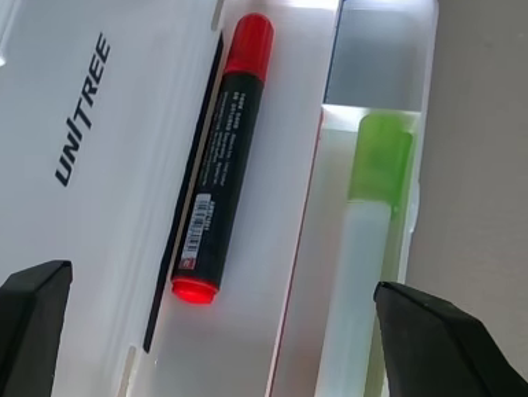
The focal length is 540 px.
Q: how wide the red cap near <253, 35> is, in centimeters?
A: 1.6
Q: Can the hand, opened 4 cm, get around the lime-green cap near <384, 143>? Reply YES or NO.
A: YES
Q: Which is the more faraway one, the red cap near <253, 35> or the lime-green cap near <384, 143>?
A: red cap
